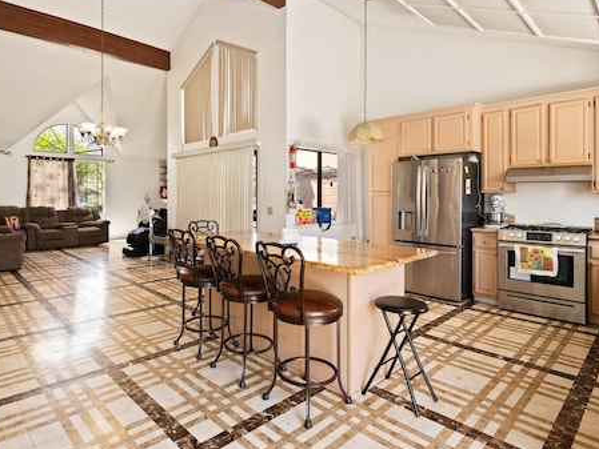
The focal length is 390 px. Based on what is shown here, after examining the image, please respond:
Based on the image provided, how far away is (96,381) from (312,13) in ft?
17.3

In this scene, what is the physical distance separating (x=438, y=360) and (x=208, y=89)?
565 centimetres

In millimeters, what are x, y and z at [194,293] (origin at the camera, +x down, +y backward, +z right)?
(916, -5066, -1419)

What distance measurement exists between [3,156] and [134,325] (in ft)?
25.3

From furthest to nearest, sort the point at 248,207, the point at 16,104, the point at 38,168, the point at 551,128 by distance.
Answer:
the point at 38,168 > the point at 16,104 > the point at 248,207 > the point at 551,128

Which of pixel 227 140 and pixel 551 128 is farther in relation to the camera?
pixel 227 140

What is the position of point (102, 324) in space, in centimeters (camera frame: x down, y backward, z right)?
(101, -380, -202)

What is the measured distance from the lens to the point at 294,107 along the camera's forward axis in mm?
5259

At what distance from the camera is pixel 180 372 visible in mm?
2875

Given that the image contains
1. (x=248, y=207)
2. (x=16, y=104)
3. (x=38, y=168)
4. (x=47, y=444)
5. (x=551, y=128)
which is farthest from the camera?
(x=38, y=168)

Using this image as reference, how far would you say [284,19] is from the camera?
16.8 feet

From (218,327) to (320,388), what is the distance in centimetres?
131

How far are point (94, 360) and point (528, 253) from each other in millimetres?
4438

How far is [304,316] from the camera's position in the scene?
7.56 feet

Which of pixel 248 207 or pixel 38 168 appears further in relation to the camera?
pixel 38 168

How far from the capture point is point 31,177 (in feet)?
29.8

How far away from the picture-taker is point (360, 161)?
254 inches

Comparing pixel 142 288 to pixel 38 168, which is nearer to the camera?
pixel 142 288

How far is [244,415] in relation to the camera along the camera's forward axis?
2372 millimetres

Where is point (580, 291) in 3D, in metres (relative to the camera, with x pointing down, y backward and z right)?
(0.66, -4.27, 2.82)

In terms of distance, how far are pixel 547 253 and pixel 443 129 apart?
1863 millimetres

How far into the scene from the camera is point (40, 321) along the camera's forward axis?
3.81m

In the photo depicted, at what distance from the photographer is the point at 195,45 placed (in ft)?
22.8
